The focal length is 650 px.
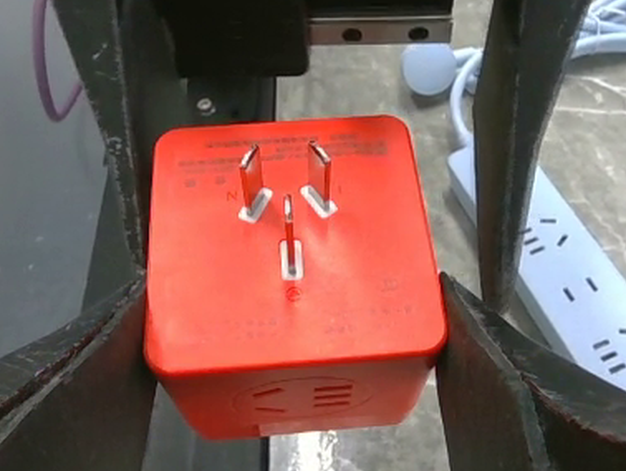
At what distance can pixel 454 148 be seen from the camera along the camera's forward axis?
41.6 cm

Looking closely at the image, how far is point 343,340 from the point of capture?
0.125m

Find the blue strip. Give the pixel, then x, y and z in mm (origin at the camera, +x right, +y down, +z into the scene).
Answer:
(577, 301), at (128, 32, 316)

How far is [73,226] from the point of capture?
0.444 m

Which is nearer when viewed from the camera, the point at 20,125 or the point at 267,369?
the point at 267,369

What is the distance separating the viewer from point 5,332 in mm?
407

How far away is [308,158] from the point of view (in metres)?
0.142

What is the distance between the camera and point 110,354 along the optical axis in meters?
0.112

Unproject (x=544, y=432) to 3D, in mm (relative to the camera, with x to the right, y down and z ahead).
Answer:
(26, 22, 75)

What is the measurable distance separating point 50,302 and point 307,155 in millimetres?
318

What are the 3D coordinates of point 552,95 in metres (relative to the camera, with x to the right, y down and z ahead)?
(0.052, -0.030, 0.140)

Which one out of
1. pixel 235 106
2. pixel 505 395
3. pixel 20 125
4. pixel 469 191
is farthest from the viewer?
pixel 20 125

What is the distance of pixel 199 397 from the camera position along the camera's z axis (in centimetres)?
13.5

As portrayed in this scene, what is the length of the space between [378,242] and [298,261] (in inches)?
0.67

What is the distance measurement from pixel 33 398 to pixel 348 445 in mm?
264

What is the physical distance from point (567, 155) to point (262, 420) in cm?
31.0

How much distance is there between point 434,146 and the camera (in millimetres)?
421

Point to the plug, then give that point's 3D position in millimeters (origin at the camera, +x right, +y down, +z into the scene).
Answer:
(288, 272), at (-5, 7, 132)

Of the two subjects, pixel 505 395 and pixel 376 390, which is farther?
pixel 376 390
